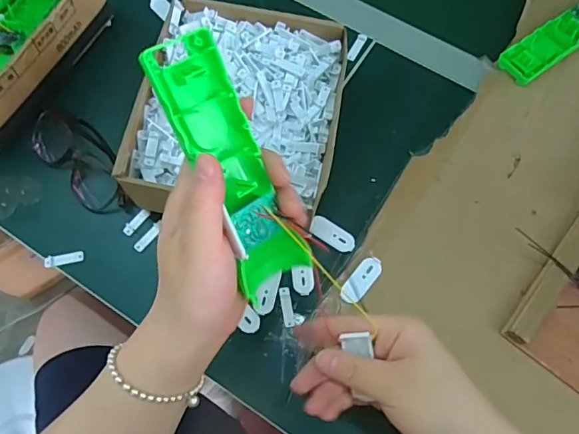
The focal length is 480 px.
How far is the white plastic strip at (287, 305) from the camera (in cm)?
45.2
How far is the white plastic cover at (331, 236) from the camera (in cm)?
46.8
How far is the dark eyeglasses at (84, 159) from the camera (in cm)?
48.6
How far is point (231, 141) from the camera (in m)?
0.272
